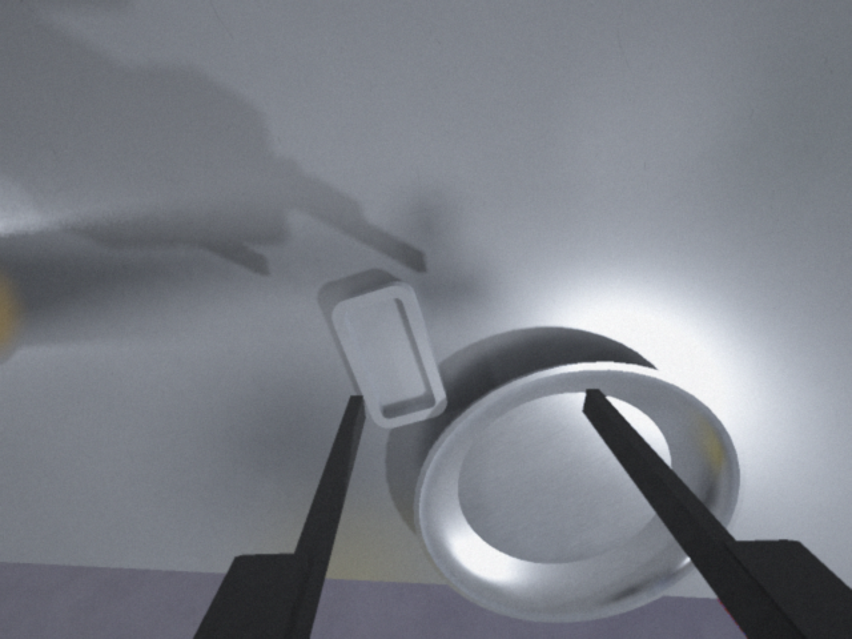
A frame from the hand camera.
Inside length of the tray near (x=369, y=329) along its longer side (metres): 0.07 m
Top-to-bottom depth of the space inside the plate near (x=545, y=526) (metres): 0.02 m
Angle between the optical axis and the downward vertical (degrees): 17 deg
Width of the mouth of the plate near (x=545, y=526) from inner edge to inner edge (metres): 0.20 m
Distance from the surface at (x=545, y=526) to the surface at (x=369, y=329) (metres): 0.19 m
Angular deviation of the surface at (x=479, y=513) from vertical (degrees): 90 deg
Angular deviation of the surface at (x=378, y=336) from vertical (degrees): 90 deg
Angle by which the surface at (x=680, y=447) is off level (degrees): 22 deg
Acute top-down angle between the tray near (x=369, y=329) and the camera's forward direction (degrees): 18 deg
